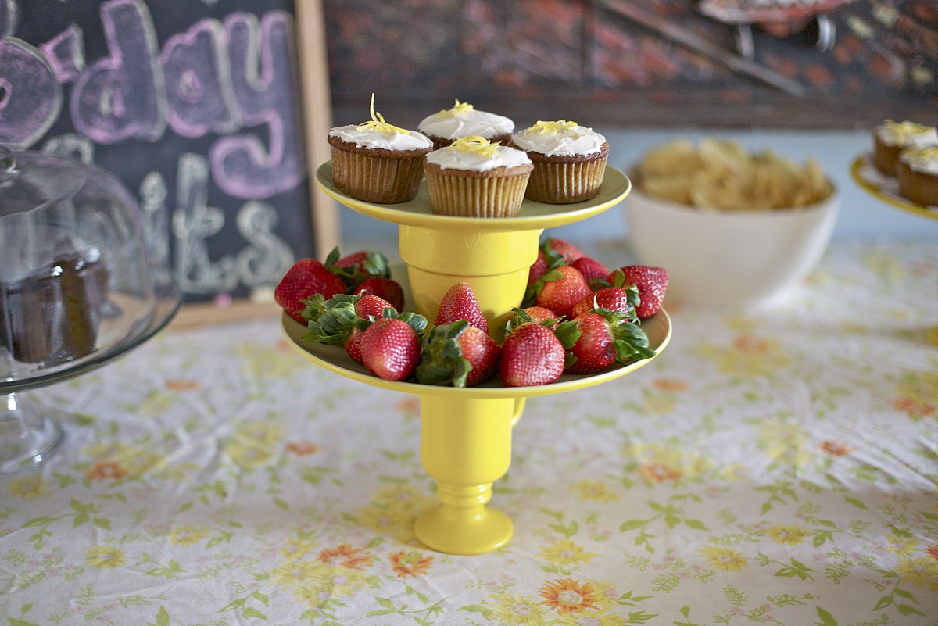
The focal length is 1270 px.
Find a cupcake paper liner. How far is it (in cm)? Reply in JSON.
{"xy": [475, 194], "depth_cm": 79.7}
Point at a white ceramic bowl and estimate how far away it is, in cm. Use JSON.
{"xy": [728, 250], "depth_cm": 131.2}
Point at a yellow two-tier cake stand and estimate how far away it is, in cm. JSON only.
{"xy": [491, 404], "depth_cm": 89.5}
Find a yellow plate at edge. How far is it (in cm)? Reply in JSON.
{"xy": [483, 390], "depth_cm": 80.1}
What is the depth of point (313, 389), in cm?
118.8
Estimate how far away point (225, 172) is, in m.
1.288
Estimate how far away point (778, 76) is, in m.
1.403
